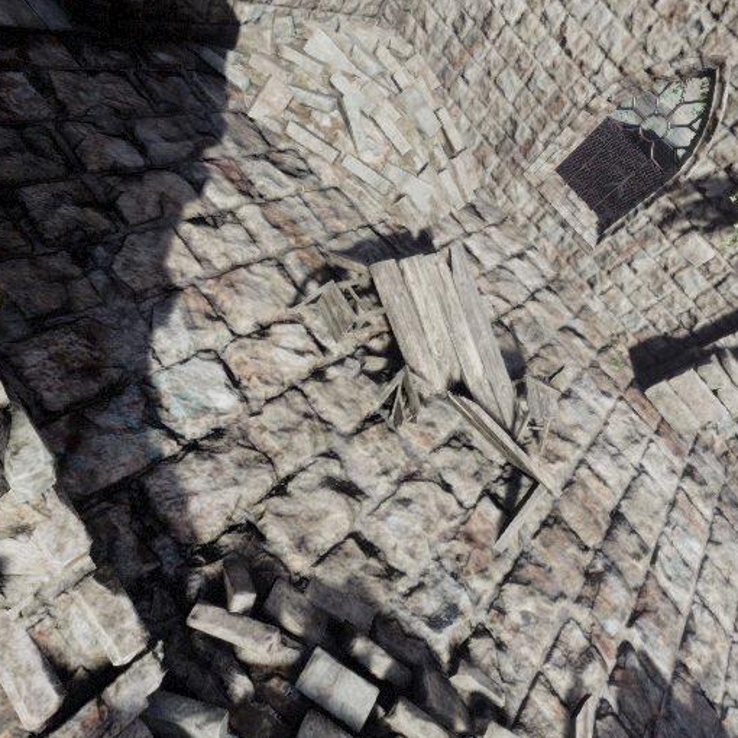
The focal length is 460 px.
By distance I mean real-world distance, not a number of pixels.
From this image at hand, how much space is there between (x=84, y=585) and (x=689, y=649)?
7.35 metres

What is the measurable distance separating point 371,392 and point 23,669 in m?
3.72

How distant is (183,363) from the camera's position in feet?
16.6

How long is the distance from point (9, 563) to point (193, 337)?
268 cm

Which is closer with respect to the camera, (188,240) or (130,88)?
(188,240)

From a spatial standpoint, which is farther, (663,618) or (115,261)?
(663,618)

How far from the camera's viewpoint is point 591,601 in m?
5.91

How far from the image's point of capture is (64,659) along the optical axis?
327 cm

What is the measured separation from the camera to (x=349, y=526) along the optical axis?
5.04m

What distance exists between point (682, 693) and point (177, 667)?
241 inches

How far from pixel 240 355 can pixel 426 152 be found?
548 cm

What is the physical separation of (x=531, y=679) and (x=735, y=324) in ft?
22.0

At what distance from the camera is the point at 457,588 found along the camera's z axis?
5.24m

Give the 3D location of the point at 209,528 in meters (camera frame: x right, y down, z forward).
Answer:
(-1.45, 1.45, 4.47)

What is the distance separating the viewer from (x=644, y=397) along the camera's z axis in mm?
8598

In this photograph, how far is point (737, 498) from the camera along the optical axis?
27.9ft

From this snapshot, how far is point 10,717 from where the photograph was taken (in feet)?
11.3

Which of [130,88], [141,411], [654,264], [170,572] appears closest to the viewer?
[170,572]

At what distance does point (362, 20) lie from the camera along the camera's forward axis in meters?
8.73

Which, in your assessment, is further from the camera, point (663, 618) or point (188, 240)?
point (663, 618)

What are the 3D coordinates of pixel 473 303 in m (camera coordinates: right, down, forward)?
(1.49, -0.94, 6.38)

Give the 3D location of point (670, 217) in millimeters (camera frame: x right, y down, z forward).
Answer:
(5258, -2643, 7574)

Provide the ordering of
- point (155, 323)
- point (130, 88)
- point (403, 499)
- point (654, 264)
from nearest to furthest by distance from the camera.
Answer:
1. point (155, 323)
2. point (403, 499)
3. point (130, 88)
4. point (654, 264)
